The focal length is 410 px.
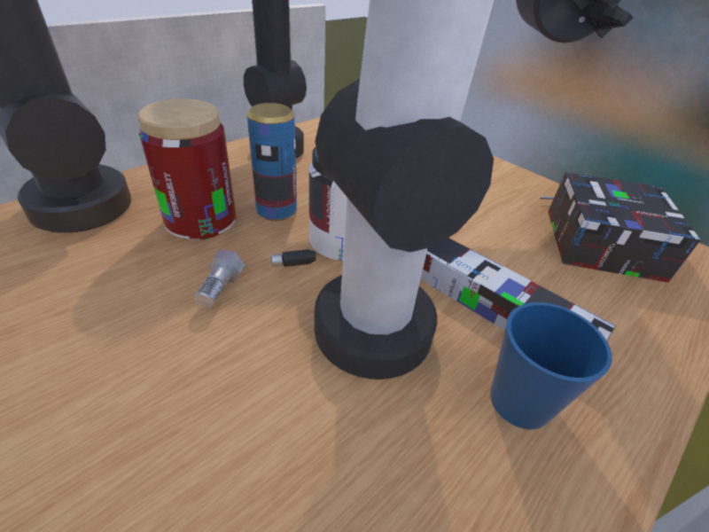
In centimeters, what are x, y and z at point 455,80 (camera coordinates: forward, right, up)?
(22.6, 5.5, 10.2)

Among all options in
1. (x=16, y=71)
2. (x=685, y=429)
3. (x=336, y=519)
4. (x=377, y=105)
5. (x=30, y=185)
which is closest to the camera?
(x=377, y=105)

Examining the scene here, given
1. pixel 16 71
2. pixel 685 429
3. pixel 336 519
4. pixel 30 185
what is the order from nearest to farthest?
pixel 336 519 → pixel 685 429 → pixel 16 71 → pixel 30 185

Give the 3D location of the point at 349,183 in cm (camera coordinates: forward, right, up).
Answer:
(26.1, -0.3, 5.3)

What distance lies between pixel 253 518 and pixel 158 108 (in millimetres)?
391

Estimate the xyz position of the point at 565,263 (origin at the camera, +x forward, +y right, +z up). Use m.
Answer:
(0.501, 0.257, 0.003)

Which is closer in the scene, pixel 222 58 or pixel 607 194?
pixel 607 194

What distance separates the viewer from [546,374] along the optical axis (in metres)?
0.28

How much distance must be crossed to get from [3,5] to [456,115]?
0.41 metres

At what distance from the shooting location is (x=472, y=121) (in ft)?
3.17

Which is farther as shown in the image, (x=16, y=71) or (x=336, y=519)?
(x=16, y=71)

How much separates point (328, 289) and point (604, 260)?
33.6 centimetres

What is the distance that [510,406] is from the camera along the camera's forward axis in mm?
324

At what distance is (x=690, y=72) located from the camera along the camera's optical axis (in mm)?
654

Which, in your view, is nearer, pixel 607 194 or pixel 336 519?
pixel 336 519

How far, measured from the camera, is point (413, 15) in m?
0.20

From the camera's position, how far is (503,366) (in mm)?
313

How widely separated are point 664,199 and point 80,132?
0.68 meters

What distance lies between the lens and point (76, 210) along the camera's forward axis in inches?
18.39

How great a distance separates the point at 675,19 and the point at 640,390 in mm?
615

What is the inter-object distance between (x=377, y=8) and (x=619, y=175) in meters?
0.76

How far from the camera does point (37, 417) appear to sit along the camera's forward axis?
0.31 metres

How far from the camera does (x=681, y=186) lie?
72.5cm
